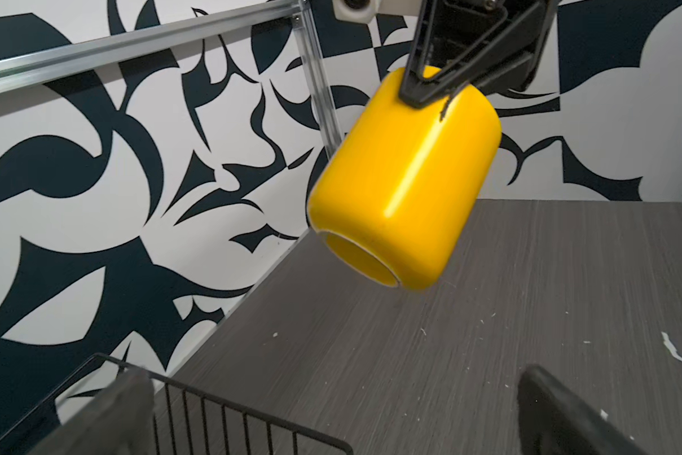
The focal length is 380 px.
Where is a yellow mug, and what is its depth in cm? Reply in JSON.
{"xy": [394, 193], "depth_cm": 18.4}
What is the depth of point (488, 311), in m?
0.495
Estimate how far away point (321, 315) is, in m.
0.571
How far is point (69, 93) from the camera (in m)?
0.484
